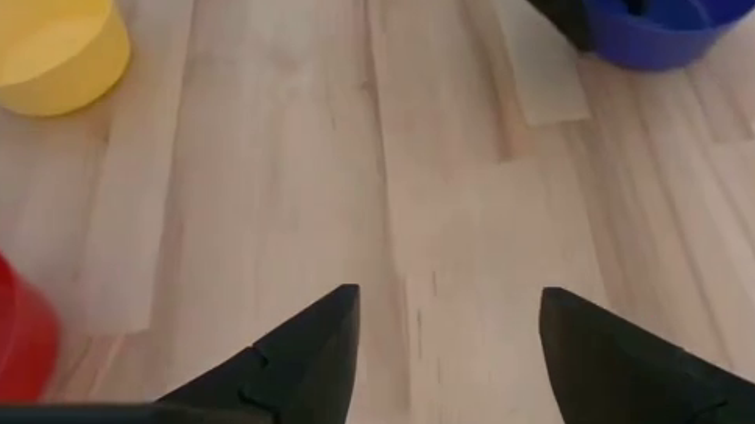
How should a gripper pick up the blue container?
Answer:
Pinch its side wall gently, with one finger inside the rim and one outside, and keep it level.
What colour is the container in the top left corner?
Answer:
Yellow
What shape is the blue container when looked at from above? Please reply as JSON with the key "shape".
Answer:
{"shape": "round"}
Checking alignment with the yellow bowl at pixel (31, 31): does the arm go left or right?
Answer:
left
What depth does the camera see the yellow bowl at pixel (31, 31) at in millimetres? Roughly is fine.
Answer:
383 mm
